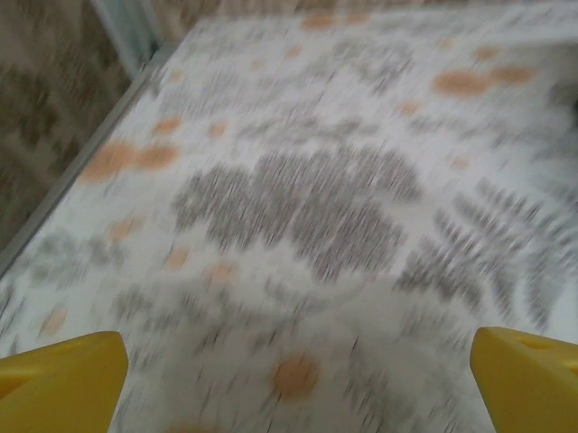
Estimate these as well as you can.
Query: Estimate how far from the lens the surface at (358,150) is. Answer in inches. Digits only.
Result: 9.4
Query: Out of the surface at (248,168) and the surface at (137,65), which is closer in?
Result: surface at (248,168)
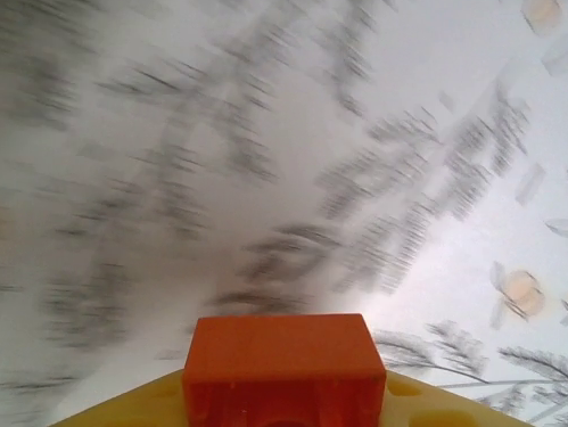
Query: Estimate how far from the lens the surface at (527,342) is. Answer in inches. Digits only.
Result: 5.1
Query: Out of the surface at (192,407) and the surface at (140,142), which is closer in?
Result: surface at (192,407)
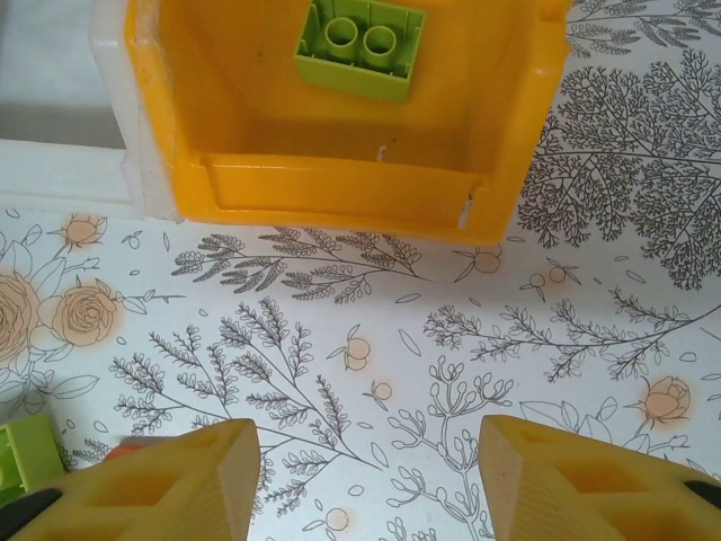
Query: Estimate how far from the lens the surface at (469,18) is. Answer in inches. Digits only.
Result: 7.7
Query: Out of the surface at (671,363) and the surface at (292,158), which is closer in?
Result: surface at (292,158)
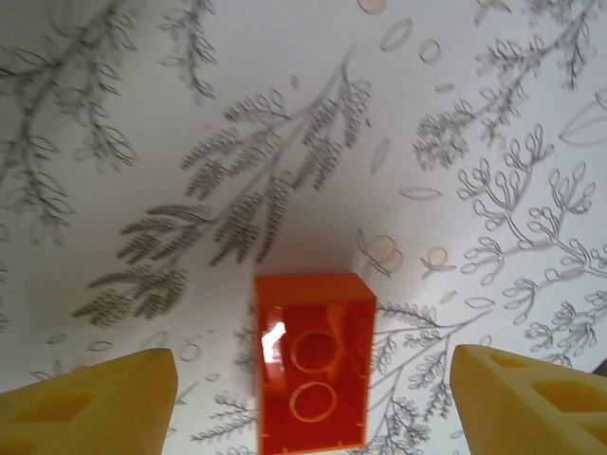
Query: Estimate how far from the lens the surface at (101,168) is. Answer in inches. Digits only.
Result: 3.9
Query: Out of the surface at (533,300) and the surface at (52,15), which is closer in?
Result: surface at (52,15)
